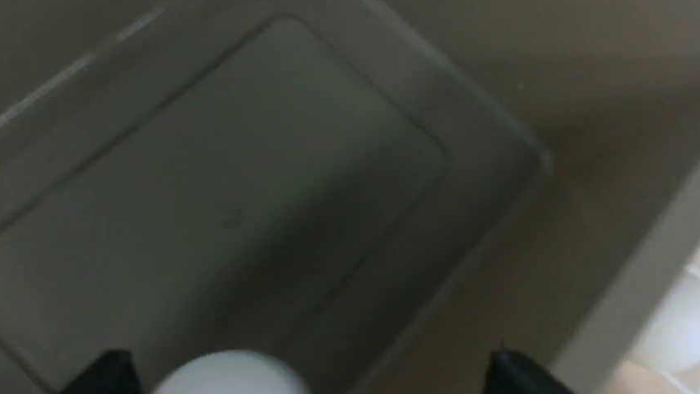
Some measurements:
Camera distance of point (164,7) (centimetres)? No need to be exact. about 30 cm
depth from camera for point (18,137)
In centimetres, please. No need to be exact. about 27 cm
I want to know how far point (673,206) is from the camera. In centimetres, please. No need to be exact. about 22 cm
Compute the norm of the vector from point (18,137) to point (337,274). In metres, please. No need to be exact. about 0.13 m
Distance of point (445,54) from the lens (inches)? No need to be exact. about 13 in
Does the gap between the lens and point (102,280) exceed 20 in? no
